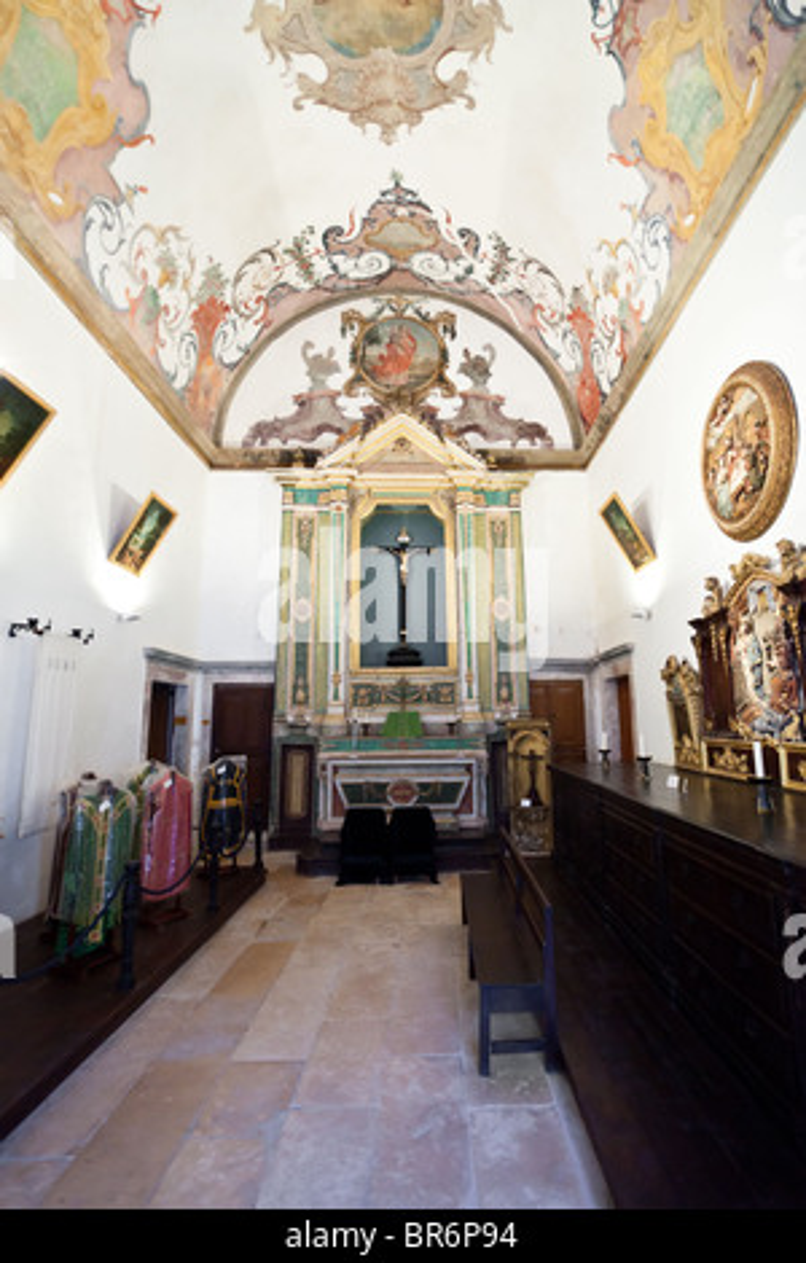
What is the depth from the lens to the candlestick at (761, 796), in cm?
300.0
